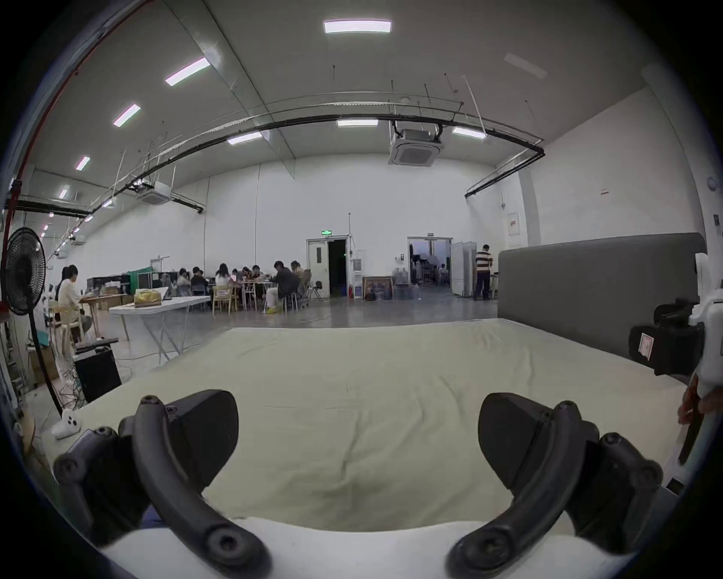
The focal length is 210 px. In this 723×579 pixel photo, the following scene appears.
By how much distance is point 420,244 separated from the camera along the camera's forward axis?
7.728 meters

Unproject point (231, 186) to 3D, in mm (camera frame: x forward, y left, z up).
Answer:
(6924, 5220, 4124)

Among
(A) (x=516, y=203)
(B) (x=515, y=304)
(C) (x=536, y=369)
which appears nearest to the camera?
(C) (x=536, y=369)

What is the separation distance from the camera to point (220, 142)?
10.080 ft

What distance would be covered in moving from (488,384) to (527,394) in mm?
133

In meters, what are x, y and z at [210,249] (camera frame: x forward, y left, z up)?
(7.048, 5.970, 1.598)

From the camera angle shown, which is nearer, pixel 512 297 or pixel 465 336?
pixel 465 336

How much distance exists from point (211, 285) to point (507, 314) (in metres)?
6.134

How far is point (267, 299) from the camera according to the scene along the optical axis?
4.637 metres

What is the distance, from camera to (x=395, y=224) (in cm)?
729.7

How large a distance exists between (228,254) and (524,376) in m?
8.796

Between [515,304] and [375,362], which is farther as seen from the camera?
[515,304]

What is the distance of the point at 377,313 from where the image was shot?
462.6 centimetres

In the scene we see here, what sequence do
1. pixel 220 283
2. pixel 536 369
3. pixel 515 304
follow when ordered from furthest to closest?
pixel 220 283
pixel 515 304
pixel 536 369

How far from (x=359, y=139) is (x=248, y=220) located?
4951mm

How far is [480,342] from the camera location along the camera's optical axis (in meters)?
0.941

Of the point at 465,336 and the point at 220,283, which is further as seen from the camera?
the point at 220,283

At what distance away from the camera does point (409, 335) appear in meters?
1.171

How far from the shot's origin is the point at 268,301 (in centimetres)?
464.0

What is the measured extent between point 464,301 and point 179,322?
290.21 inches

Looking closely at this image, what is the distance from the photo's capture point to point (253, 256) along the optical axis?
23.517 ft

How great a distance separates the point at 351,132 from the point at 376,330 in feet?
22.362

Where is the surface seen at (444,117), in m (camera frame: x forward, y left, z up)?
(4.286, -2.255, 4.668)
